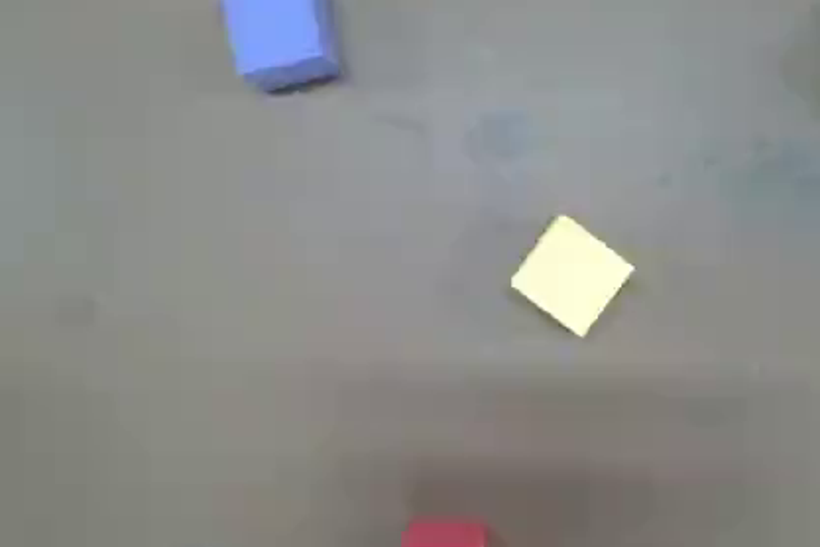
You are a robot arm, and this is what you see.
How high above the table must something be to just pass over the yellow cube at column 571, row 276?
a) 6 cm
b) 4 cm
a
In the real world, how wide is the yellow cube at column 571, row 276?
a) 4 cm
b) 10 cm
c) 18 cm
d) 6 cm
d
